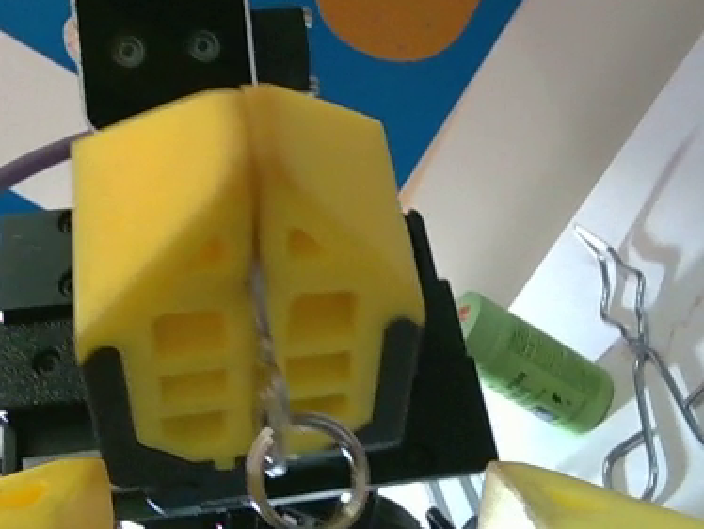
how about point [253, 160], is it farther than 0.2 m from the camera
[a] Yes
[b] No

[b] No

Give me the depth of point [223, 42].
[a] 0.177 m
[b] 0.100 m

[a] 0.177 m

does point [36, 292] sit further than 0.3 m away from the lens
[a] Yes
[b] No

[b] No

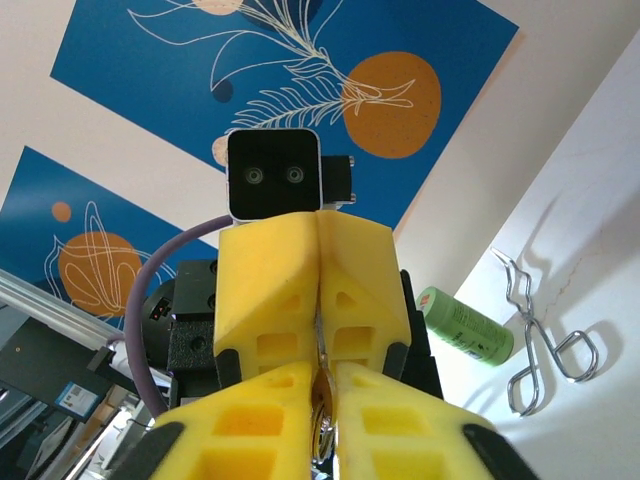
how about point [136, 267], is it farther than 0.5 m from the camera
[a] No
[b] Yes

[b] Yes

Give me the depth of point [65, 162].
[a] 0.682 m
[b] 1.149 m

[a] 0.682 m

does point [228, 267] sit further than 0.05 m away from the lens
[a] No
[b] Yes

[b] Yes

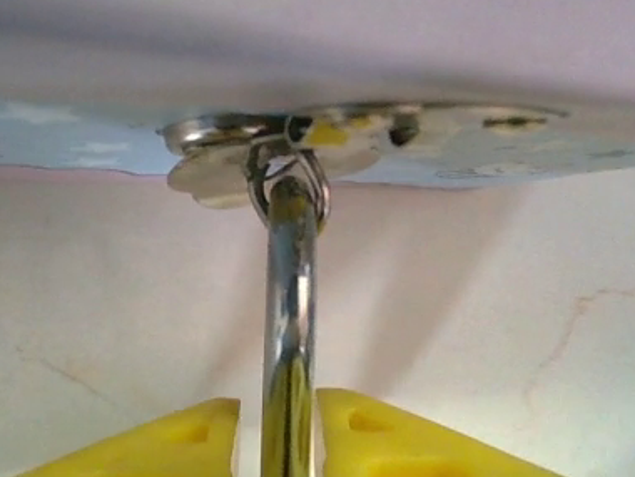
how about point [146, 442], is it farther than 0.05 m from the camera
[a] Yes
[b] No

[a] Yes

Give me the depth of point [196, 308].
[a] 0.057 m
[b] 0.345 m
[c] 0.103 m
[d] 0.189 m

[c] 0.103 m

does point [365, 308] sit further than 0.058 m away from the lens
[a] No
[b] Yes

[b] Yes

